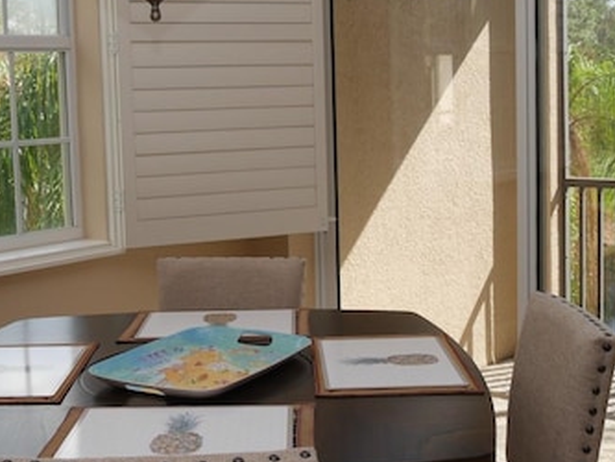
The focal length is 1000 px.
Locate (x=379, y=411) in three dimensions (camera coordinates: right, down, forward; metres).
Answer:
(0.13, 0.34, 1.91)

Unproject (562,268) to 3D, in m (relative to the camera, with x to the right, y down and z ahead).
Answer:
(0.84, 0.12, 3.37)

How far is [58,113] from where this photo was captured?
3.41 m

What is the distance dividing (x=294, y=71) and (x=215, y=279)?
96 centimetres

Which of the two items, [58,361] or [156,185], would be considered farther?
[156,185]

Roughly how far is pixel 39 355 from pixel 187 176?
1262 mm

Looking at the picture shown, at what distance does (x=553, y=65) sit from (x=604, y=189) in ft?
1.42

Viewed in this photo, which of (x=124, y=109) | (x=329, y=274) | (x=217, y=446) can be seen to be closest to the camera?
(x=217, y=446)

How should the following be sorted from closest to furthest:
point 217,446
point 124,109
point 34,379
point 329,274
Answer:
point 217,446, point 34,379, point 124,109, point 329,274

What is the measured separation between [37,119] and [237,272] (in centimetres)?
92

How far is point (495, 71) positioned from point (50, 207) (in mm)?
1588

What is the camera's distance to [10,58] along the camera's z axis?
322 centimetres

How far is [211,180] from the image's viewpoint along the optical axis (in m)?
3.50

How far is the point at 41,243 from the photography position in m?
3.35

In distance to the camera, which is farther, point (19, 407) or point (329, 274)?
point (329, 274)

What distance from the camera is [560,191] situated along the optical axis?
3327 mm

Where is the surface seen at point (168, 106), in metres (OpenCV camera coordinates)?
(-0.47, -0.43, 3.40)

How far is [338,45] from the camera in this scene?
3851 millimetres

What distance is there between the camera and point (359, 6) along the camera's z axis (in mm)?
3765

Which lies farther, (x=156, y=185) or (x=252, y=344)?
(x=156, y=185)

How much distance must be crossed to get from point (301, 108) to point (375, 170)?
0.41m

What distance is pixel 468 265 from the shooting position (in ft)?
11.8

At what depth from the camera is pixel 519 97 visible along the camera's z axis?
3.35 metres
